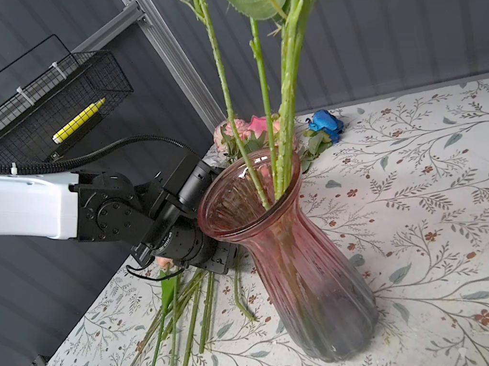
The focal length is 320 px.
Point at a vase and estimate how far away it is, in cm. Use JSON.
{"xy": [319, 292], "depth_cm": 29.8}
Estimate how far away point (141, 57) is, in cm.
84.8
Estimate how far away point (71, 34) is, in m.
0.735
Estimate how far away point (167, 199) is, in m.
0.379
